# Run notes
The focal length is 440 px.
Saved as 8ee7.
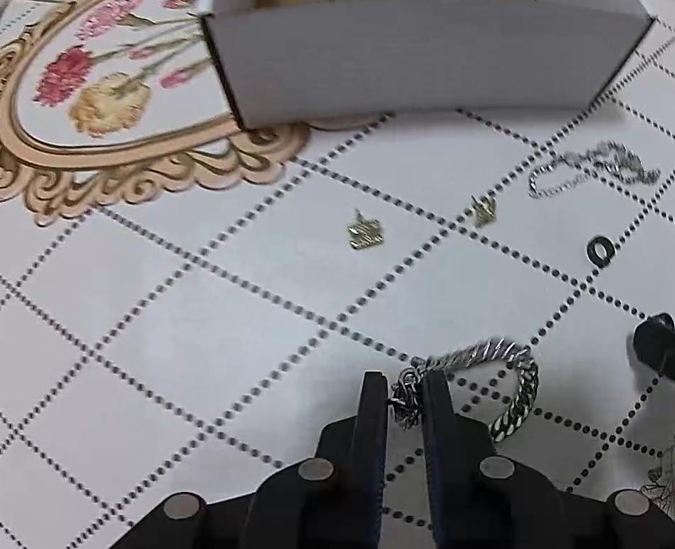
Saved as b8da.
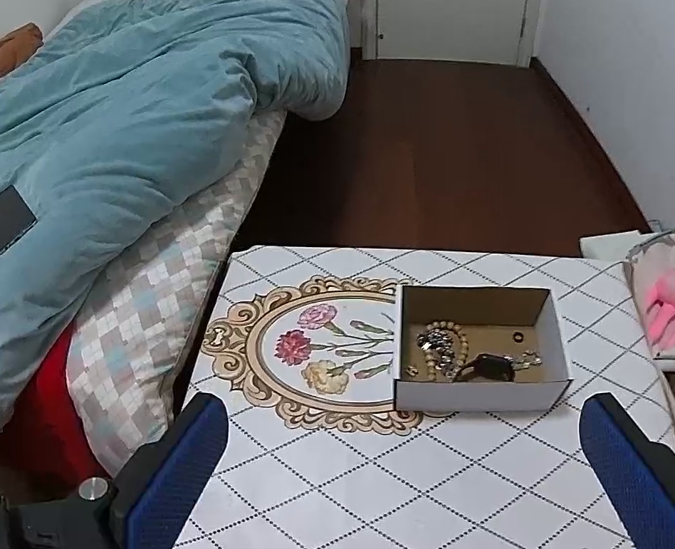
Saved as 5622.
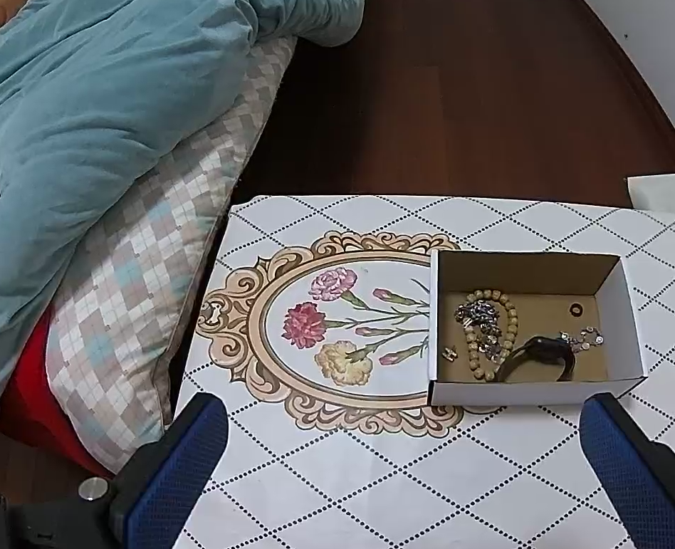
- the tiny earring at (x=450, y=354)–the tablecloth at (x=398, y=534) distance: 0.167m
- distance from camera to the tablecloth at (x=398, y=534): 0.310m
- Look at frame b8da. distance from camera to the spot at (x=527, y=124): 1.644m
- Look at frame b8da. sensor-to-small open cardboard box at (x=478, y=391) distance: 0.399m
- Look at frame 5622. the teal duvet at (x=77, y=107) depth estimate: 0.408m
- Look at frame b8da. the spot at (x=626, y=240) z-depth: 0.871m
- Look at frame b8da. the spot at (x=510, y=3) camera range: 1.820m
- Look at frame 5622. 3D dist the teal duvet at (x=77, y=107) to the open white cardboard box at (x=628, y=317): 0.599m
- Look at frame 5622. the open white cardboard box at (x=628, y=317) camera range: 0.311m
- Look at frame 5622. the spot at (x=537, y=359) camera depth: 0.366m
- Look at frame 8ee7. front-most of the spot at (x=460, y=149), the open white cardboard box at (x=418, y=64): the open white cardboard box at (x=418, y=64)
